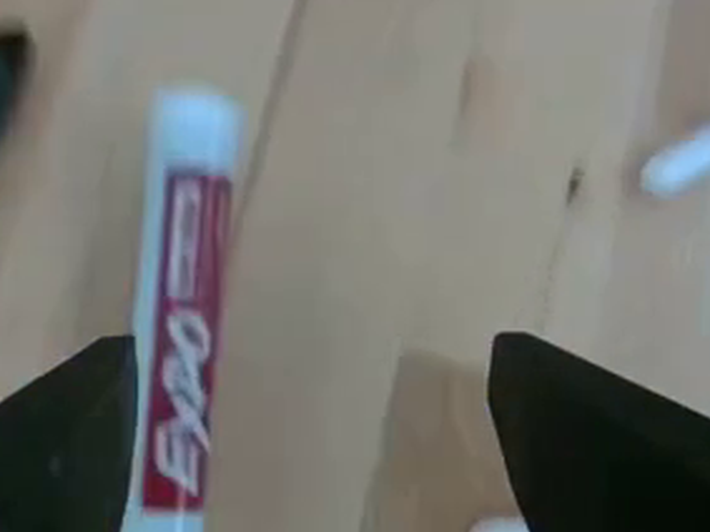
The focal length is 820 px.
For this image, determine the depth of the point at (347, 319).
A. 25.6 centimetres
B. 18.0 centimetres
B.
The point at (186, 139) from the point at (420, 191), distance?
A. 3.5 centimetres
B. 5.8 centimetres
B.
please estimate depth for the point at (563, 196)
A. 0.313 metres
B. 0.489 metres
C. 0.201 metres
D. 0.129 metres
C.
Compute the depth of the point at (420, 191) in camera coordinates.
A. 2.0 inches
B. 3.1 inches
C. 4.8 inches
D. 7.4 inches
D.
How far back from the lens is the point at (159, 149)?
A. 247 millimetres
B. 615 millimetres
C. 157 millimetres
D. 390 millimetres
C.
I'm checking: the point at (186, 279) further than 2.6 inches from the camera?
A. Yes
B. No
A.
